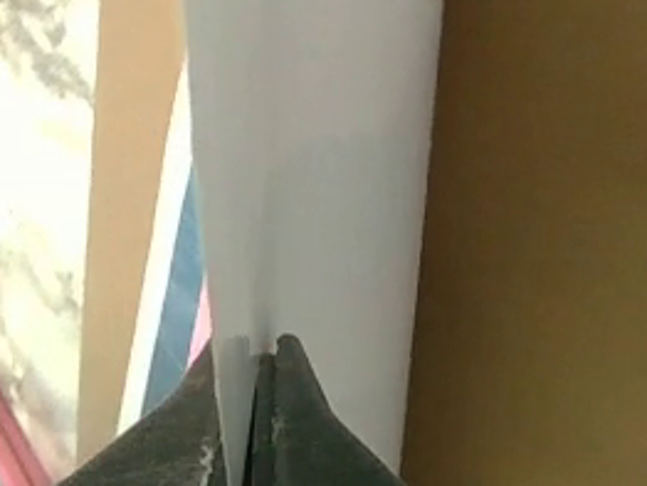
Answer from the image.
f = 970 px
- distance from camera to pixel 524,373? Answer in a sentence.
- Along the camera's viewing axis, pixel 524,373 is 25.7 cm out.
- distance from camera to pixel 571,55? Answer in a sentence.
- Along the camera's viewing axis, pixel 571,55 is 22.6 cm out.
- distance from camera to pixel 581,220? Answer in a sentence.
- Along the camera's viewing axis, pixel 581,220 is 23.3 cm out.
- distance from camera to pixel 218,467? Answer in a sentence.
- Along the camera's viewing axis, pixel 218,467 is 9.1 cm out.
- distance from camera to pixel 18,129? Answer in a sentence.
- Along the camera's viewing axis, pixel 18,129 is 50.4 cm out.
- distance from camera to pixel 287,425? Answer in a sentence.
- Along the camera's viewing axis, pixel 287,425 is 10.1 cm out.
